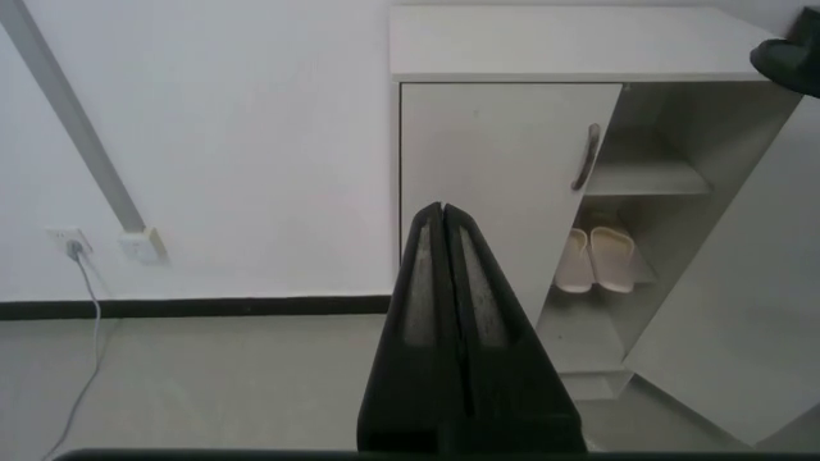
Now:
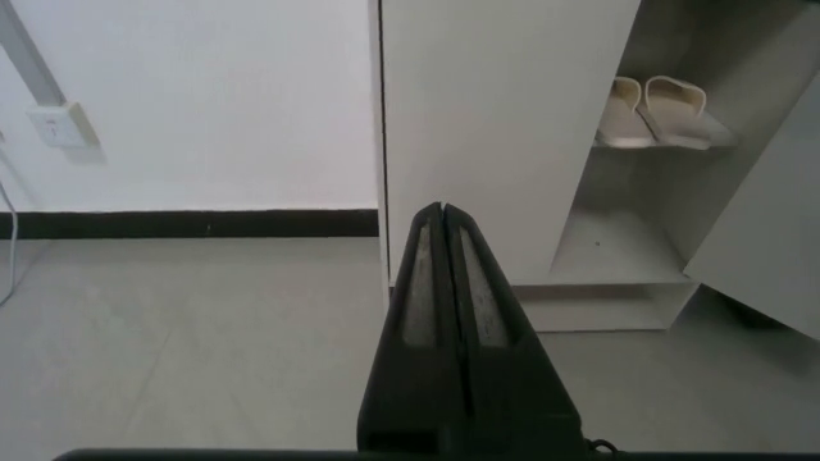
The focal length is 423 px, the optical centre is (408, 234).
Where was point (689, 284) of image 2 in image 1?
[627, 372]
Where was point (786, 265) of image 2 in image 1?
[686, 371]
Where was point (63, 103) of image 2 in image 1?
[144, 229]
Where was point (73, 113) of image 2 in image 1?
[151, 237]
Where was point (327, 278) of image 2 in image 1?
[349, 353]
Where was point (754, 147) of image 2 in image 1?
[663, 291]
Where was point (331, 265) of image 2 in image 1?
[351, 341]
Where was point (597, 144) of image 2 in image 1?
[553, 287]
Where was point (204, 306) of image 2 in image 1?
[253, 380]
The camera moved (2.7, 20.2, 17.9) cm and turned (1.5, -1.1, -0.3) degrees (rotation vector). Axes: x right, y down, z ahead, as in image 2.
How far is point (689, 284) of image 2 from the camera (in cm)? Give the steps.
In image 1: (627, 372)
Lens distortion: small
With the camera's turn undone = (627, 372) rotated by (-1.5, 1.1, 0.3) degrees = (639, 387)
Shift in y = 387 − 284 = 103 px
Pixels from centre = 387 − 234 = 153 px
Depth = (focal length × move down − pixels from centre × move ahead) / shift = (423 × 20.2 − 153 × 17.9) / 103 = (8544.6 − 2738.7) / 103 = 5805.9 / 103 = 56.4 cm
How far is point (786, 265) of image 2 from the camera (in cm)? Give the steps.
In image 1: (686, 371)
Lens distortion: small
With the camera's turn undone = (686, 371) rotated by (-1.5, 1.1, 0.3) degrees = (700, 387)
Shift in y = 387 − 265 = 122 px
Pixels from centre = 387 − 234 = 153 px
Depth = (focal length × move down − pixels from centre × move ahead) / shift = (423 × 20.2 − 153 × 17.9) / 122 = (8544.6 − 2738.7) / 122 = 5805.9 / 122 = 47.6 cm
